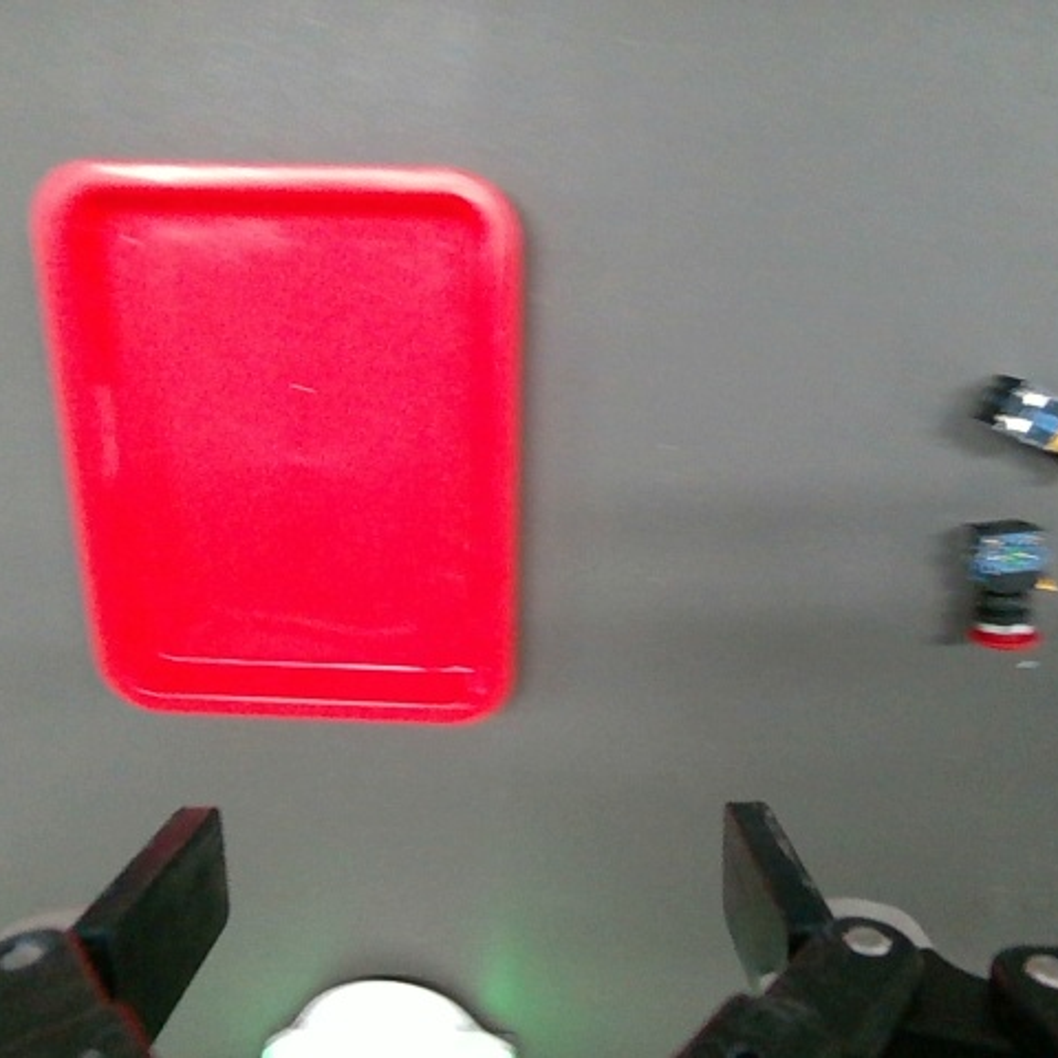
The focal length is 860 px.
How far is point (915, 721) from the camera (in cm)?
56.9
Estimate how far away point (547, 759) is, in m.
0.588
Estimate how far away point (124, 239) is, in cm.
49.6
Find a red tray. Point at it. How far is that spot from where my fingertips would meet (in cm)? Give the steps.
Where the fingertips would meet: pixel (477, 861), depth ≈ 16.4 cm
Red tray: pixel (287, 342), depth ≈ 51.0 cm
Ahead = object depth − fingertip depth = 51.0 − 16.4 = 34.6 cm
Right of the fingertips ≈ -13.5 cm
Down from the fingertips ≈ -17.9 cm
Distance = √(ahead² + right² + down²) = √(34.6² + (-13.5)² + (-17.9)²) = 41.2 cm
